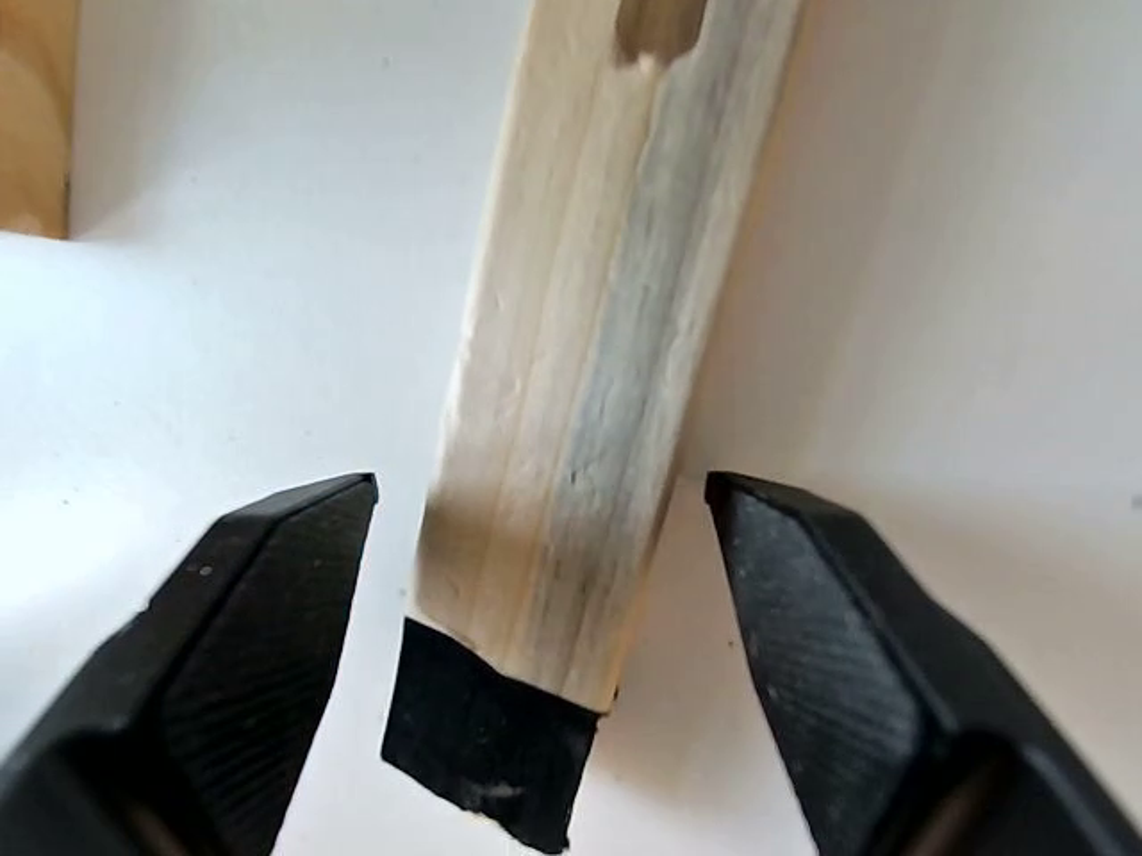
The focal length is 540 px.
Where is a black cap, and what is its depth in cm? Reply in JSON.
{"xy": [491, 742], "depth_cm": 9.7}
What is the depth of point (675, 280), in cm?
8.0
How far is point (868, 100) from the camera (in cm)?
8.1
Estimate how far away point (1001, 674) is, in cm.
5.4
